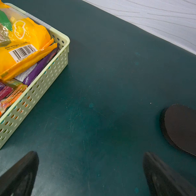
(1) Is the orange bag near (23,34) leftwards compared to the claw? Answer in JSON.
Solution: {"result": true}
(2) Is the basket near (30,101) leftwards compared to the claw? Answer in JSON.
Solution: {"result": true}
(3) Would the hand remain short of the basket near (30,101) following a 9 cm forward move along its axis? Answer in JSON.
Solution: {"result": true}
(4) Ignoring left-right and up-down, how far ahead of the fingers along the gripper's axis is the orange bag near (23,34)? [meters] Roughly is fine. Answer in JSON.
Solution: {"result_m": 0.18}
